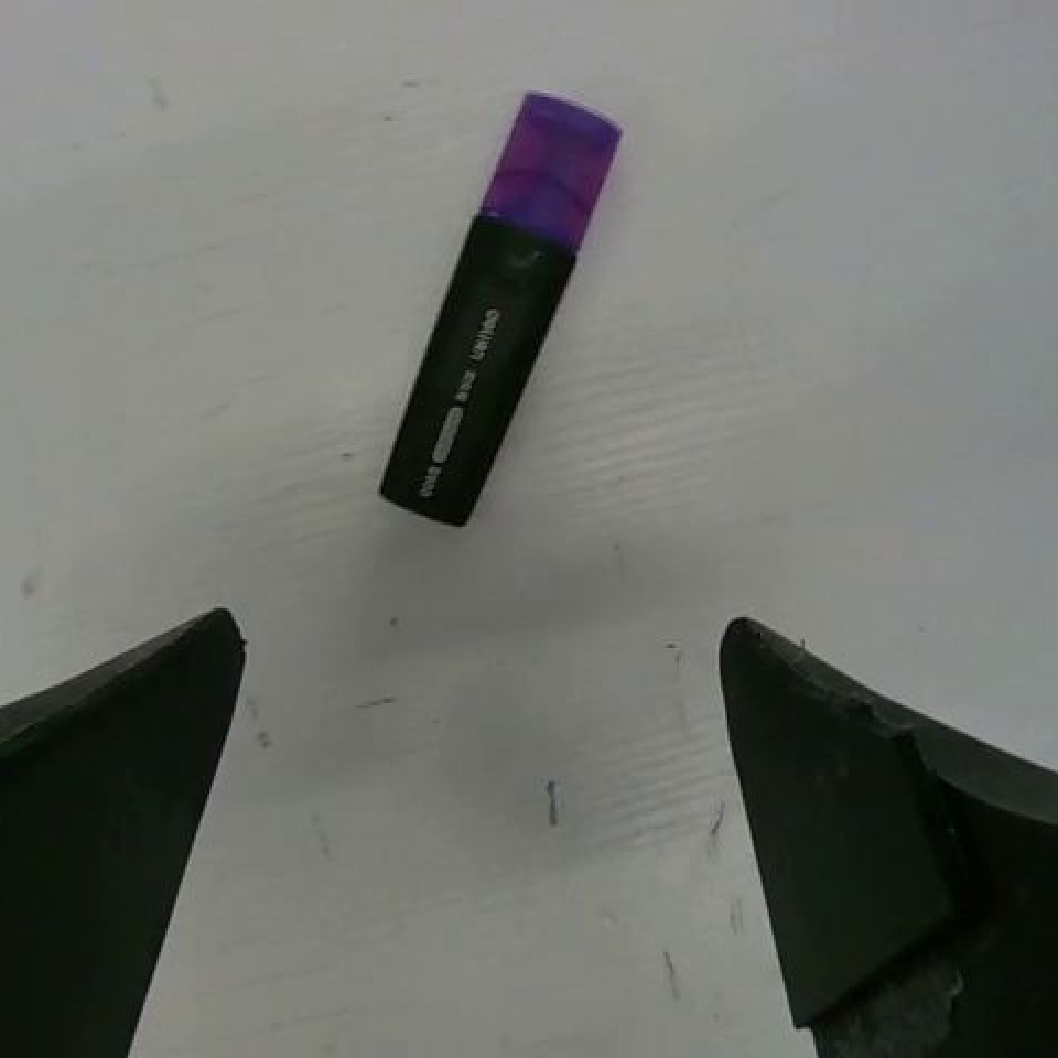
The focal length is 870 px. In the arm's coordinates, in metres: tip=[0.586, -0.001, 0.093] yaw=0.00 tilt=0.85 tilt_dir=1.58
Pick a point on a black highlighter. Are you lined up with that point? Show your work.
Black highlighter: pixel (530, 225)
Where the gripper would land if it went straight down: (493, 592)
Gap right in the picture ≈ 0.009 m
Gap up in the picture ≈ 0.089 m
Picture right, in the arm's axes = (cos(yaw), sin(yaw)) = (cos(0.00), sin(0.00)) = (1.000, 0.000)
Picture up, in the arm's axes = (-sin(yaw), cos(yaw)) = (0.000, 1.000)
Move = gap right × picture right + gap up × picture up = 0.009 × (1.000, 0.000) + 0.089 × (0.000, 1.000) = (0.009, 0.089) m
New position = tip + move = (0.586, -0.001) + (0.009, 0.089) = (0.595, 0.088) m
Length of the move = √(0.009² + 0.089²) = 0.089 m
Lined up (within 0.02 m)? 0.089 ≥ 0.02, so no
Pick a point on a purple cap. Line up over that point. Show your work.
Purple cap: pixel (560, 148)
Where the gripper would land if it went straight down: (493, 592)
Gap right in the picture ≈ 0.016 m
Gap up in the picture ≈ 0.107 m
Picture right, in the arm's axes = (cos(yaw), sin(yaw)) = (cos(0.00), sin(0.00)) = (1.000, 0.000)
Picture up, in the arm's axes = (-sin(yaw), cos(yaw)) = (0.000, 1.000)
Move = gap right × picture right + gap up × picture up = 0.016 × (1.000, 0.000) + 0.107 × (0.000, 1.000) = (0.016, 0.107) m
New position = tip + move = (0.586, -0.001) + (0.016, 0.107) = (0.602, 0.106) m
Length of the move = √(0.016² + 0.107²) = 0.108 m
Lined up to begin with (within 0.02 m)? 0.108 ≥ 0.02, so no
